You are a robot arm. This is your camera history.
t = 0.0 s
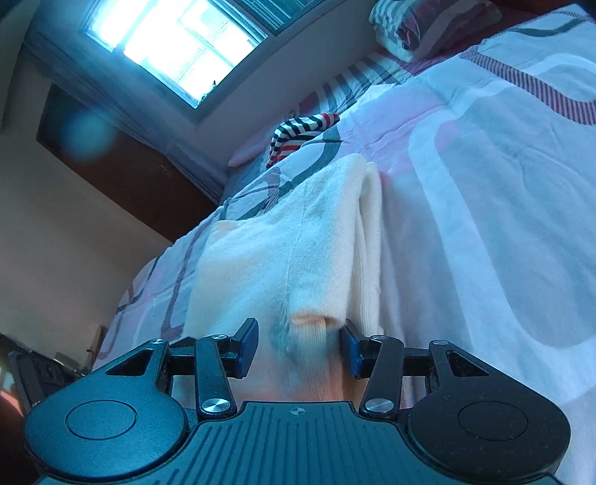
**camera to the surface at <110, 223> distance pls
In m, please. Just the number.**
2.22

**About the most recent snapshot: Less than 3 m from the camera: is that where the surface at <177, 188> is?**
yes

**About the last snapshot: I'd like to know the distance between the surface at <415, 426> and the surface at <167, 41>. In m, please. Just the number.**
2.37

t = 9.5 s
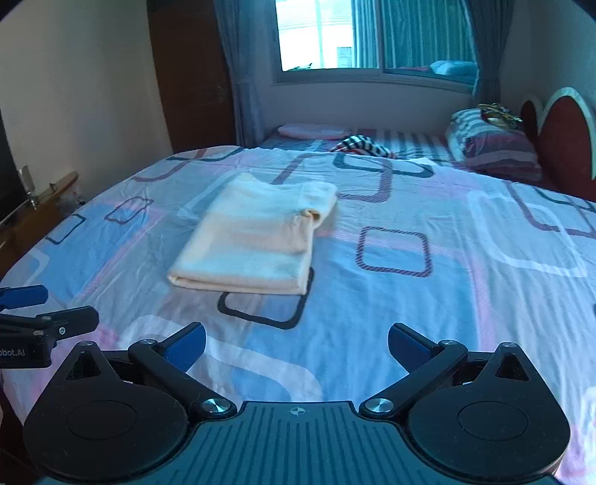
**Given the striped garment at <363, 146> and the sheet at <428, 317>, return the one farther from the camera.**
striped garment

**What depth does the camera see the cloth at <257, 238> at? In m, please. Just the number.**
0.37

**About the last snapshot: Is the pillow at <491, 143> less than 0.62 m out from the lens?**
no

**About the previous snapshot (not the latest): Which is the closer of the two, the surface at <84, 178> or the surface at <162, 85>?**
surface at <162, 85>

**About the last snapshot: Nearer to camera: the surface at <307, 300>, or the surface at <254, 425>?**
surface at <254, 425>

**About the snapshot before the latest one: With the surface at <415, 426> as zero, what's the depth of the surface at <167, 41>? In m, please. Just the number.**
1.37

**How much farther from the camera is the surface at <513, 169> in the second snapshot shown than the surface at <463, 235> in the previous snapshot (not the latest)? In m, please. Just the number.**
0.97

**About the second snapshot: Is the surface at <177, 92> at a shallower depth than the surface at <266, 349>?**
no

